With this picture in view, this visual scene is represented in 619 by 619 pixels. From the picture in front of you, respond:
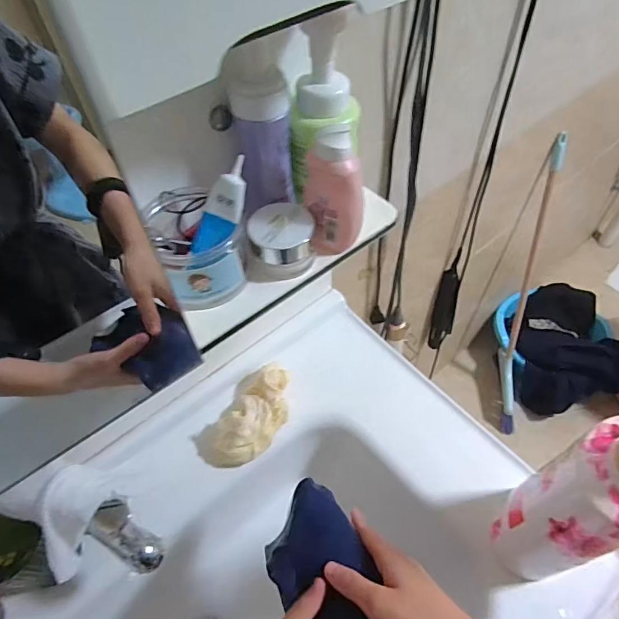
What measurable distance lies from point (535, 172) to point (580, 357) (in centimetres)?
66.0

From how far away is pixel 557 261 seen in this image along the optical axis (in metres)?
1.91

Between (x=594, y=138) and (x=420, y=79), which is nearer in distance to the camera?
(x=420, y=79)

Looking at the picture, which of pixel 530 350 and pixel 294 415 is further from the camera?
pixel 530 350

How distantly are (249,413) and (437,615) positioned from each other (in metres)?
0.29

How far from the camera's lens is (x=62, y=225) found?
0.64 metres

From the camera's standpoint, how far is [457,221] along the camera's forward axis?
2.799 feet

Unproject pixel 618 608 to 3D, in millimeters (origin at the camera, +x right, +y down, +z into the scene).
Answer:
(783, 758, 1118)

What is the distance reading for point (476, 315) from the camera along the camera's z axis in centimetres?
139.3

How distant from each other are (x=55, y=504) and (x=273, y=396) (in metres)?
0.26

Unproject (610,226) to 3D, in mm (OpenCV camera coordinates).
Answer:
(1244, -341, 1823)

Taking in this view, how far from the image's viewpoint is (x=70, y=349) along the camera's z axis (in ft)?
2.21

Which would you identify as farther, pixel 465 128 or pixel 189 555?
pixel 465 128

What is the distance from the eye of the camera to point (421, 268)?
0.92 meters

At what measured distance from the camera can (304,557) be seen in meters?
0.38

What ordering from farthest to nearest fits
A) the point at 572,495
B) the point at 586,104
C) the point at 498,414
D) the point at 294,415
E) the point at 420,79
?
the point at 498,414, the point at 586,104, the point at 294,415, the point at 420,79, the point at 572,495

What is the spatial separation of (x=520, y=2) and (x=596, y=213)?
4.797 feet

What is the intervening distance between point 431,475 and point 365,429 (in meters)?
0.10

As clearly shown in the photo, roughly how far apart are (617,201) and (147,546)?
196.5 cm

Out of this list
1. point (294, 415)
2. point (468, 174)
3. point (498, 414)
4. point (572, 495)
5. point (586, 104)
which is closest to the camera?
point (572, 495)

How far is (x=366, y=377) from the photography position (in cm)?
60.7

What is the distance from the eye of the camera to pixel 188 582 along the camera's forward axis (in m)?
0.54

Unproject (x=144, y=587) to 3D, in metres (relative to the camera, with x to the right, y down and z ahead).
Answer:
(-0.193, 0.327, 0.519)
